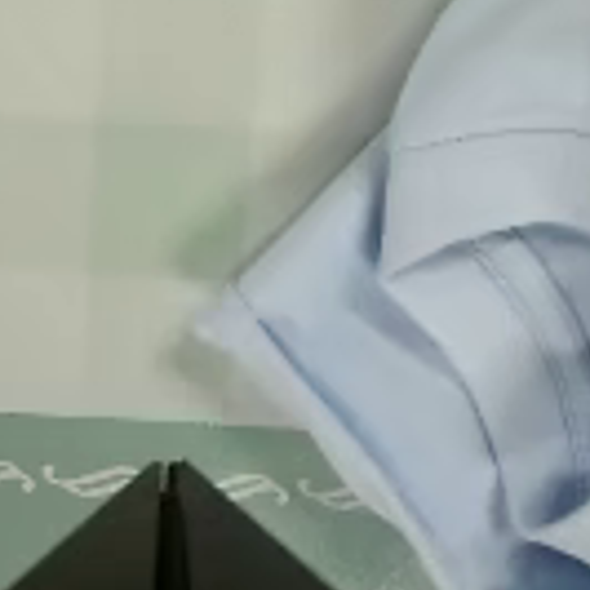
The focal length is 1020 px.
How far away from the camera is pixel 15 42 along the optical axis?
251 mm

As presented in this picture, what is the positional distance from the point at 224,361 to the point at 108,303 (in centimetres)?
3.7

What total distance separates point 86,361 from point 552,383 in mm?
127

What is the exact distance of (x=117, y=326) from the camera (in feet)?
0.907

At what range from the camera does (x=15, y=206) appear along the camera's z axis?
0.262 meters

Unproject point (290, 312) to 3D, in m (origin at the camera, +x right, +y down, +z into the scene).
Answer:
(-0.001, 0.005, 0.274)

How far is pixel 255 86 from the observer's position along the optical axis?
0.867ft

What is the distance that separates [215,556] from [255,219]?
0.457 feet

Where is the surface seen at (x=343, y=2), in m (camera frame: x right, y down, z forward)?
(0.012, -0.074, 0.262)

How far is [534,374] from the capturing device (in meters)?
0.285

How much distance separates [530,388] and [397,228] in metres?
0.060

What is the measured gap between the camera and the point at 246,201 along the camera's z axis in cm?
27.3

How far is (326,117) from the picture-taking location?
0.885 feet

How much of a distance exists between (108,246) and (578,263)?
124 mm

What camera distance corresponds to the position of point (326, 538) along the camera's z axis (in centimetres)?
30.5

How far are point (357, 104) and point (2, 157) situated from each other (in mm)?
94

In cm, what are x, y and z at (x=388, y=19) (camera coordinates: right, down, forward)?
(2.3, -7.0, 26.5)

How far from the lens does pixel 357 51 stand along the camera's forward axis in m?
0.266
